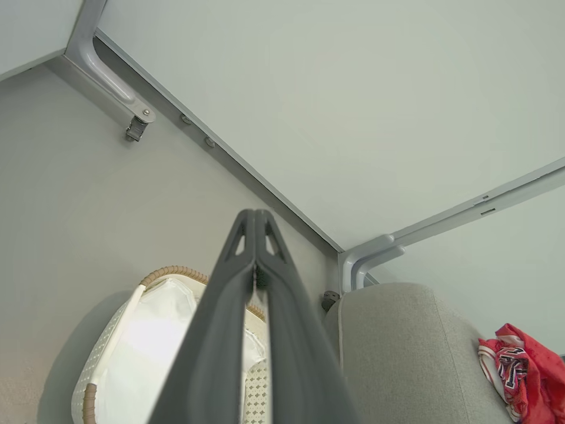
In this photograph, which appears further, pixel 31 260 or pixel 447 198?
pixel 447 198

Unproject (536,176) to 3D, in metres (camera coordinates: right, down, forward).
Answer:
(0.615, -0.087, 0.744)

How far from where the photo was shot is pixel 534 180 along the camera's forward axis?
0.75m

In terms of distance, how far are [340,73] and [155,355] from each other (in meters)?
0.63

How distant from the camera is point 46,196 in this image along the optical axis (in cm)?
43.3

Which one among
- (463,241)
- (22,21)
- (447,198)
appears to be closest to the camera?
(22,21)

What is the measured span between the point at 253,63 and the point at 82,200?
448mm

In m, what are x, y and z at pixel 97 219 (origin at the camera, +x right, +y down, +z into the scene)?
(-0.337, 0.014, 0.485)

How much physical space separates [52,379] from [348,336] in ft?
1.85

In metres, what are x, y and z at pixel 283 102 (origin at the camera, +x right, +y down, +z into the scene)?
(0.003, -0.255, 0.659)

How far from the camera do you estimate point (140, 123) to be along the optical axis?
587 millimetres

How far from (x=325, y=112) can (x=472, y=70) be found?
291 millimetres

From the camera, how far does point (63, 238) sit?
42.9 centimetres

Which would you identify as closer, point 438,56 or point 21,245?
point 21,245

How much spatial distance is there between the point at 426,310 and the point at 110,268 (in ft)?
2.05

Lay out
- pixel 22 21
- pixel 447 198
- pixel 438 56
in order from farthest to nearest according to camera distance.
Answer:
pixel 447 198 > pixel 438 56 > pixel 22 21

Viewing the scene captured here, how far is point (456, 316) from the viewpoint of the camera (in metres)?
0.64

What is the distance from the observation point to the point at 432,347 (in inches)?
22.44

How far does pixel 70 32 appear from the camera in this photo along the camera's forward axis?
45.7 centimetres

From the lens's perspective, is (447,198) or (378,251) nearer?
(447,198)

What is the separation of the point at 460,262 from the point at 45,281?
1087mm

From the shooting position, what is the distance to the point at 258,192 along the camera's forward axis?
897mm

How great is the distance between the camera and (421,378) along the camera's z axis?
1.761 feet
